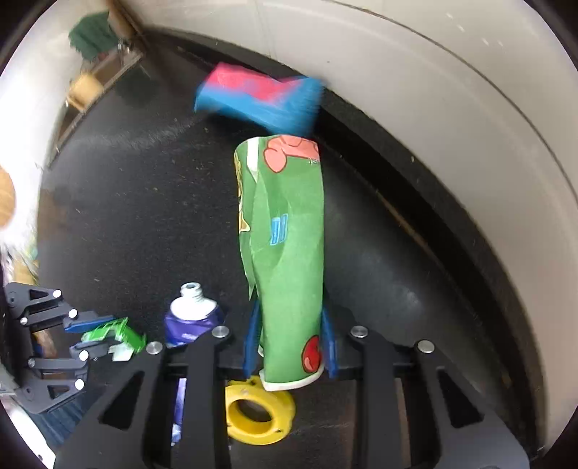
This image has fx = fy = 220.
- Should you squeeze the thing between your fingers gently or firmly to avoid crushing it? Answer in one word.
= Gently
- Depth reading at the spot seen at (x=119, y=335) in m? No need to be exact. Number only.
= 0.13
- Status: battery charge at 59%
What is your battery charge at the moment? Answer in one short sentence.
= My battery charge is at 59%.
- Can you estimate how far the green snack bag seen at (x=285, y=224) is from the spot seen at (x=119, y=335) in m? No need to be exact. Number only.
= 0.17
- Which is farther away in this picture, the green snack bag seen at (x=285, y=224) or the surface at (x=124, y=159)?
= surface at (x=124, y=159)
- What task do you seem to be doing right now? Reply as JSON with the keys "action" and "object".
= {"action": "gripping", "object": "green packet"}
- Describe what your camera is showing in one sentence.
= Dark gripper fingers are around a green packet with red markings, above a dark surface with a yellow ring, a purple item with a white top and a blurry red and blue item nearby.
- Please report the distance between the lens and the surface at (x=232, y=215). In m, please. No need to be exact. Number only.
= 0.18
